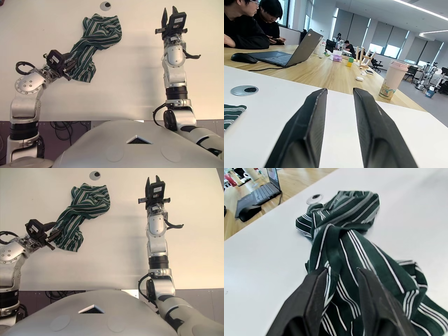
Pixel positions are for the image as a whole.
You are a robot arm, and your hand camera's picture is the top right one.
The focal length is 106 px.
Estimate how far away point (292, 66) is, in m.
0.62
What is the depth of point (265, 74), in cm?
41.8
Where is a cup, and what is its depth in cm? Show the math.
Location: (393, 79)
Opposite edges: (386, 98), (400, 63)
Size in the image = √((400 − 386)² + (98 − 63)²) = 38 px
Physical size ≈ 17.5 cm
Depth = focal length × physical size ÷ size in the image = 106 × 17.5 ÷ 38 = 48.8 cm
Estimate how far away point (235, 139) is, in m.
0.17
